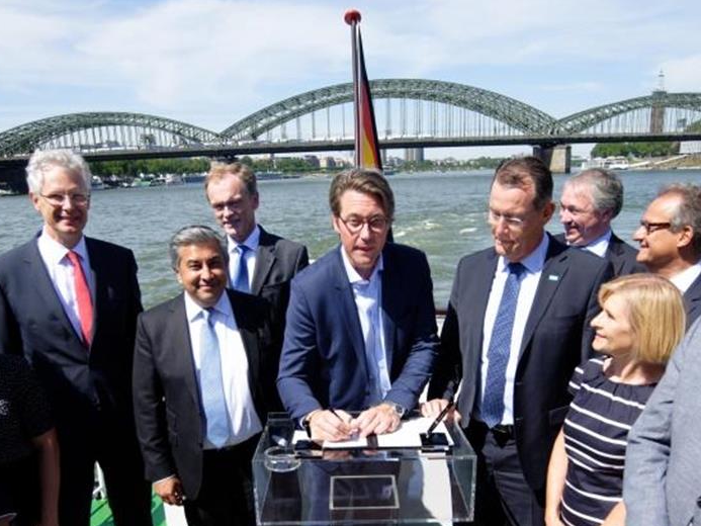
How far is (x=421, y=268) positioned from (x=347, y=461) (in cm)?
96

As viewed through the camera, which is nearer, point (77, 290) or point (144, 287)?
point (77, 290)

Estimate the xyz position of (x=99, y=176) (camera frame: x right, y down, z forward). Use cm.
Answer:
(-2894, -1000, 6939)

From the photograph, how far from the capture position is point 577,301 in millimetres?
2153

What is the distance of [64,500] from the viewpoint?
2294 mm

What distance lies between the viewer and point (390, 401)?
210 centimetres

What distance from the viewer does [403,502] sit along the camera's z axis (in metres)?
1.63

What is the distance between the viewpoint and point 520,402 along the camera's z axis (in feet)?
7.11

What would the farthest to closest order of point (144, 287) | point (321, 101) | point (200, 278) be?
point (321, 101), point (144, 287), point (200, 278)

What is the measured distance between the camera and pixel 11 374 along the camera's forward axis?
76.6 inches

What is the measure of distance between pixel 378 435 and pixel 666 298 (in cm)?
89

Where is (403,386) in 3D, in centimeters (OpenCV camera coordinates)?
(18, 43, 217)

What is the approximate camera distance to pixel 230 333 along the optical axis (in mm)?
2261

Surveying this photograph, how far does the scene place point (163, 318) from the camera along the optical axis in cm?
224

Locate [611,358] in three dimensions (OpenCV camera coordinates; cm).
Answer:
(78, 28, 185)

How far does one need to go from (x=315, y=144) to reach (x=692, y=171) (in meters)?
41.6

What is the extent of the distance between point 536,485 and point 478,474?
0.31 m

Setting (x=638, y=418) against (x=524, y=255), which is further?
(x=524, y=255)

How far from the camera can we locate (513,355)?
2.21 metres

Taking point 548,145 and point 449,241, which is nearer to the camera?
point 449,241

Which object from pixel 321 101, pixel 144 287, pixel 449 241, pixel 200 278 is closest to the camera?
pixel 200 278

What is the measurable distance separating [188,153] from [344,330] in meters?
35.7

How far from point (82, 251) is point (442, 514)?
1673 mm
